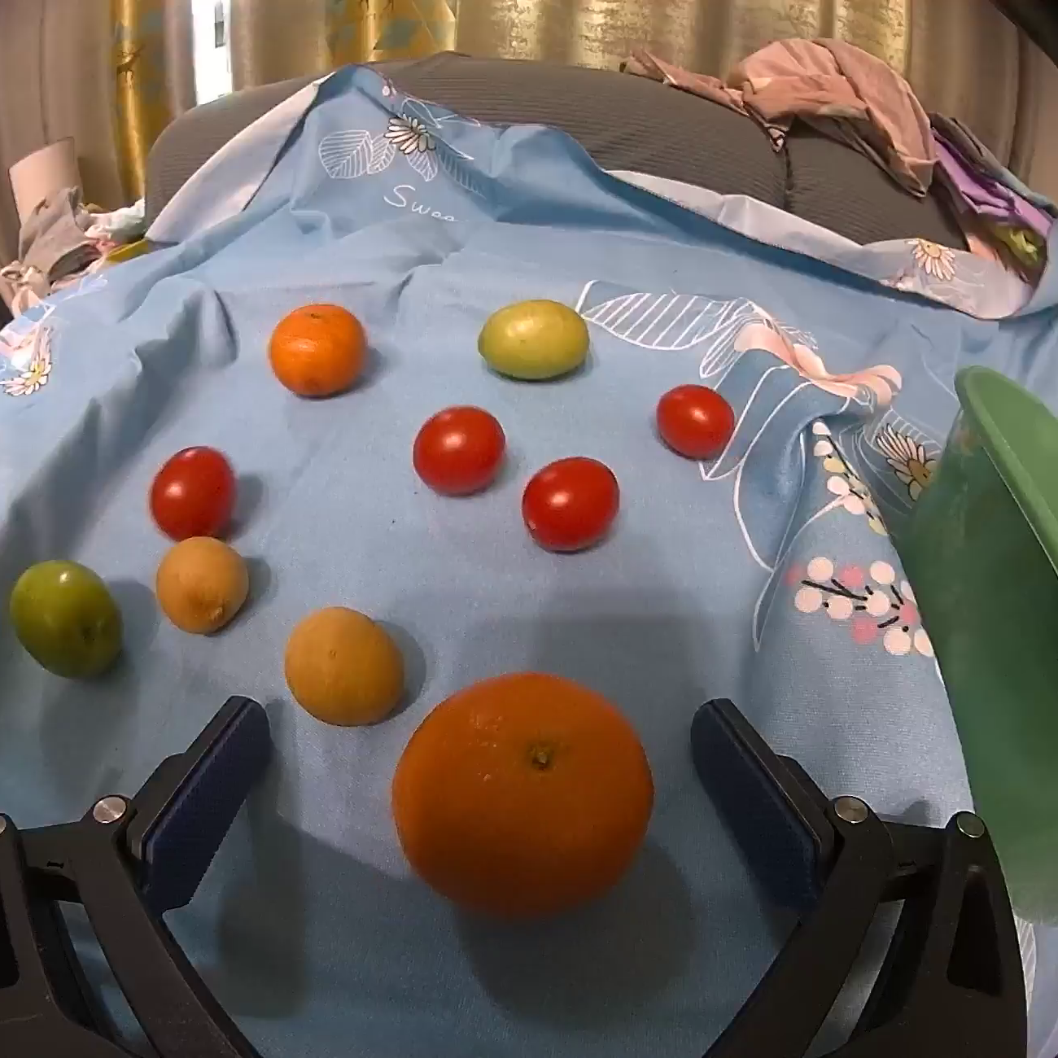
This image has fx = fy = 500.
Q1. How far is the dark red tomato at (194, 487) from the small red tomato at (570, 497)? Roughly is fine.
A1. 11 centimetres

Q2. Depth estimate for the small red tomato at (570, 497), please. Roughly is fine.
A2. 13 centimetres

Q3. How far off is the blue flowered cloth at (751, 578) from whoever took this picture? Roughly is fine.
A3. 14 centimetres

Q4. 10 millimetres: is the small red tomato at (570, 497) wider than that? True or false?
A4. true

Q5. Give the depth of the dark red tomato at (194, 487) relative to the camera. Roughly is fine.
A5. 13 centimetres

